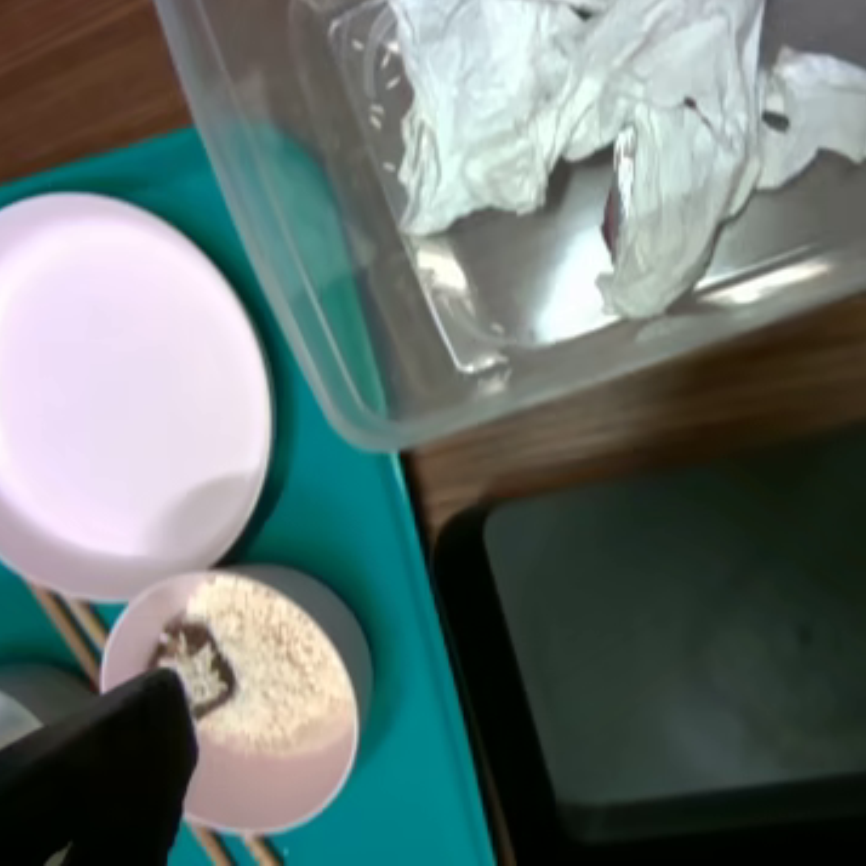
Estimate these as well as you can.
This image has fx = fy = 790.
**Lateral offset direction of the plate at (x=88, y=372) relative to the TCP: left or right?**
left

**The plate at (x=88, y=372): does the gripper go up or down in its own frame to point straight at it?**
down

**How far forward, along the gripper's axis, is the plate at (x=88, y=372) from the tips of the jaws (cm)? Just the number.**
27.3

